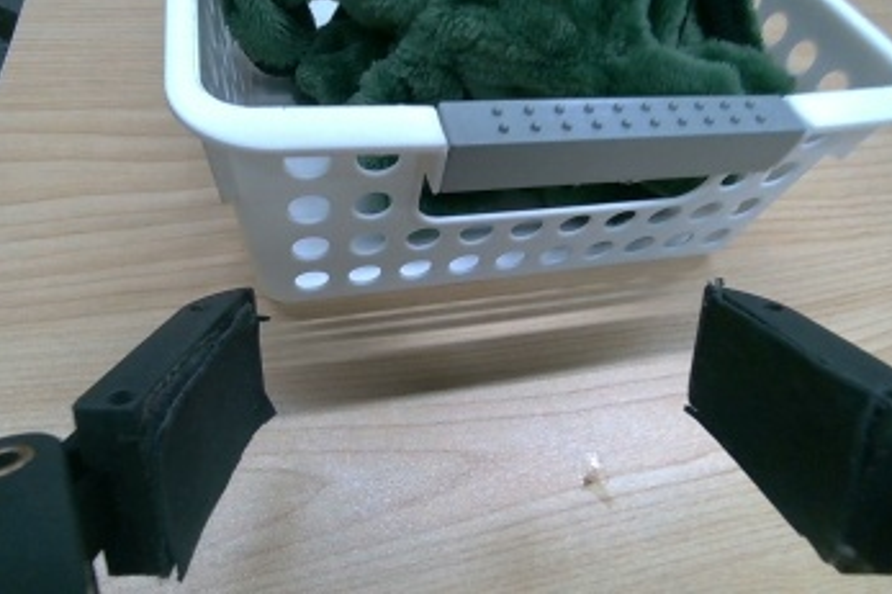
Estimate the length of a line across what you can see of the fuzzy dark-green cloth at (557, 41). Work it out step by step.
Real span ≈ 15.2 cm
Endpoints: (237, 41), (759, 41)
Apparent span = 759 − 237 = 522 px
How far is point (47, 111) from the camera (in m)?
0.192
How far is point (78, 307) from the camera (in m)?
0.154
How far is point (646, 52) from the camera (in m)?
0.138
